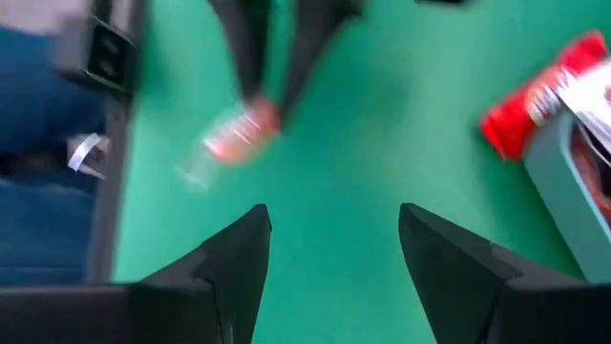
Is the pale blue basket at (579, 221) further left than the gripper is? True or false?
false
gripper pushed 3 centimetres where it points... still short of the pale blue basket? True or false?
true
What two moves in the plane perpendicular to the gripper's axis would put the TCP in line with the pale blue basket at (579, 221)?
right 13.6 centimetres; down 2.6 centimetres
